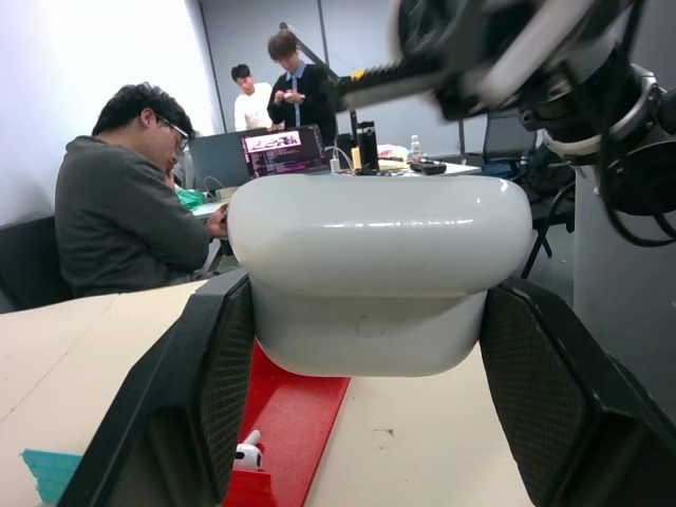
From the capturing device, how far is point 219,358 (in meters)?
0.068

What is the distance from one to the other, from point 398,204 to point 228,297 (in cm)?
3.7

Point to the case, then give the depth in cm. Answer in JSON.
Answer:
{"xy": [379, 276], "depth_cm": 7.5}

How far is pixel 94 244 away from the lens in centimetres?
89.8

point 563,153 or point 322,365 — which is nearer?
point 322,365

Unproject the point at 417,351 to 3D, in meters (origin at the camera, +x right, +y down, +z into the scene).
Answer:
(0.017, 0.021, 0.089)

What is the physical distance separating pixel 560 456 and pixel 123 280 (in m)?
1.007

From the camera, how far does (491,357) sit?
0.288ft

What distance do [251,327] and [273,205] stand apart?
2.8 centimetres

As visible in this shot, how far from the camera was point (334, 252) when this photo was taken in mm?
74

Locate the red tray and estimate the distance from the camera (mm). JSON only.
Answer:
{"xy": [300, 413], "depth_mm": 286}

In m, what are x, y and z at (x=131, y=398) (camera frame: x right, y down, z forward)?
(-0.030, 0.021, 0.061)

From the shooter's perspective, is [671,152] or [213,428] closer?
[213,428]

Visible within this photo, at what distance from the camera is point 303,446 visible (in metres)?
0.256

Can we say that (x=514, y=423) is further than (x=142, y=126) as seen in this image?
No

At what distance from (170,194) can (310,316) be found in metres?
0.935

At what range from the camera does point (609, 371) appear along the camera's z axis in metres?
0.061

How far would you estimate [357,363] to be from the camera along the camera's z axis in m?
0.092

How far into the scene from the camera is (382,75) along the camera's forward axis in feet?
0.475
